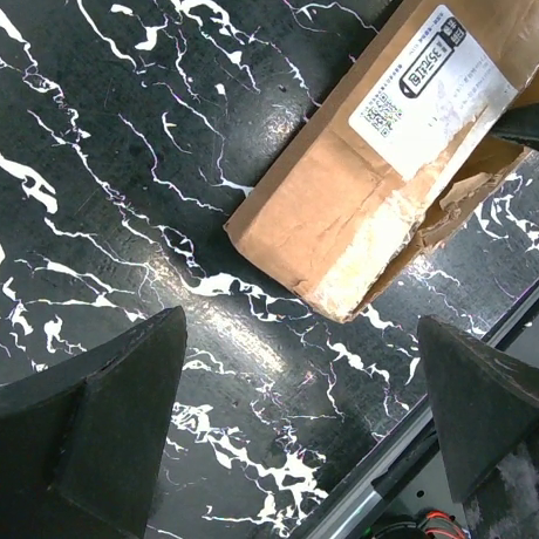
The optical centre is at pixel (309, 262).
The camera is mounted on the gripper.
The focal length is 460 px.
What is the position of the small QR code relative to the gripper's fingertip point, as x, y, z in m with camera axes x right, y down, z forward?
0.038, -0.094, 0.078
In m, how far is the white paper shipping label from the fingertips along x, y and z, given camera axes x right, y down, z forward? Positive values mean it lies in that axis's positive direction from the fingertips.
0.069, -0.110, 0.081
